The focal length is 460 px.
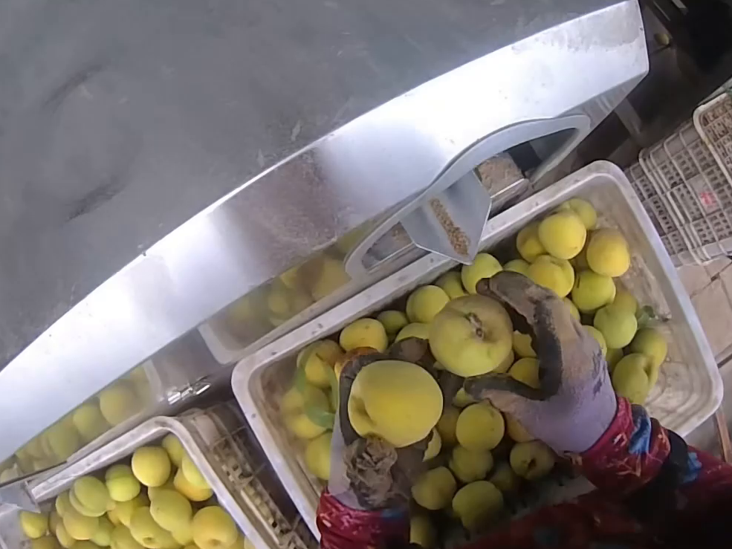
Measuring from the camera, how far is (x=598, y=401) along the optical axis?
0.927ft

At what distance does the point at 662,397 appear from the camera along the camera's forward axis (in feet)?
1.820

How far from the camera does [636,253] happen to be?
0.534 metres

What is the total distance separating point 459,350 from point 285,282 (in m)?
0.294

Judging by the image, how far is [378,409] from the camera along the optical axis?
0.288 metres

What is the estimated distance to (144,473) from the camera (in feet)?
1.845

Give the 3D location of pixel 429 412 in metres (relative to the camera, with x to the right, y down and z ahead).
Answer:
(0.043, 0.095, 0.302)

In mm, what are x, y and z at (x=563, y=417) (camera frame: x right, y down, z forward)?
(134, 98, 282)

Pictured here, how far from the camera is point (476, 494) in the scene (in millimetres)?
515

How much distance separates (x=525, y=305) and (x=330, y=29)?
0.210 metres

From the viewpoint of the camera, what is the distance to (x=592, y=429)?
0.929ft

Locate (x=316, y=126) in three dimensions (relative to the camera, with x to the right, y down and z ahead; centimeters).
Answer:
(-2.2, -6.5, 19.4)

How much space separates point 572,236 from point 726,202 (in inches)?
25.40

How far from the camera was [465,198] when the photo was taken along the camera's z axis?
41.0cm

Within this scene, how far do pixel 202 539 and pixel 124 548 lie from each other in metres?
0.198

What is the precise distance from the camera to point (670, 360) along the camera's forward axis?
0.539 metres
